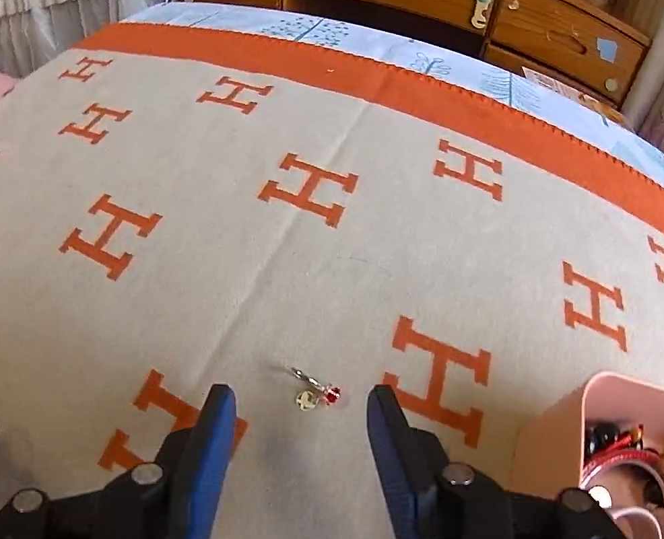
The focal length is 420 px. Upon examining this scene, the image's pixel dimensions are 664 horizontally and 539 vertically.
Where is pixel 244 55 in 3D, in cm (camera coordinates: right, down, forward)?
(-7.4, -19.0, 32.2)

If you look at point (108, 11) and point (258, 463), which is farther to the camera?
point (108, 11)

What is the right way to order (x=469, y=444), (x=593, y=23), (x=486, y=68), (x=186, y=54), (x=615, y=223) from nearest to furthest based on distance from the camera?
1. (x=469, y=444)
2. (x=615, y=223)
3. (x=186, y=54)
4. (x=486, y=68)
5. (x=593, y=23)

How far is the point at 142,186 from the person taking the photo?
212 millimetres

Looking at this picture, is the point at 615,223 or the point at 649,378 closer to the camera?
the point at 649,378

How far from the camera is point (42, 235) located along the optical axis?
185 millimetres

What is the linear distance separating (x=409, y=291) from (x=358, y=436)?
72mm

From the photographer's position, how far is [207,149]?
235mm

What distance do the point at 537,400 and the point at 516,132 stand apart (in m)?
0.218

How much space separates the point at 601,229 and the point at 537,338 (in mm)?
119

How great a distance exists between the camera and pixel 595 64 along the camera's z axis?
0.669 meters

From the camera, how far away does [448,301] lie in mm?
186

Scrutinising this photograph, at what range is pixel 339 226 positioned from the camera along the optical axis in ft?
0.679

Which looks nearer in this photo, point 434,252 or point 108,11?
point 434,252

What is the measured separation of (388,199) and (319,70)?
15.7 cm

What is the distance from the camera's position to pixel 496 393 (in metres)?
0.160

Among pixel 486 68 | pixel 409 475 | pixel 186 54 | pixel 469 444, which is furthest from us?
pixel 486 68

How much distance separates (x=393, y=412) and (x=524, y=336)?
4.20 inches

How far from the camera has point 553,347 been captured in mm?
177

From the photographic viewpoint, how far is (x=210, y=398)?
0.108 metres

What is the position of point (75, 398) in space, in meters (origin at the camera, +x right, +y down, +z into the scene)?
(-0.104, 0.052, 0.138)

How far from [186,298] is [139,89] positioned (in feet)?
0.687

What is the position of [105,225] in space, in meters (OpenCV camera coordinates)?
(-0.119, -0.024, 0.193)
